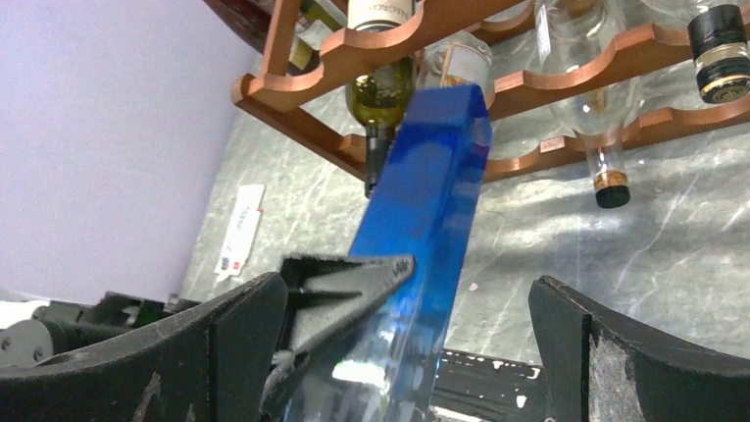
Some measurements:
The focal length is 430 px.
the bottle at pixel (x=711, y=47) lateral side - Right
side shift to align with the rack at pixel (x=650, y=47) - 16.7 cm right
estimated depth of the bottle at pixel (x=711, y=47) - 26.7 cm
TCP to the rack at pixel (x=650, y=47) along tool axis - 21.4 cm
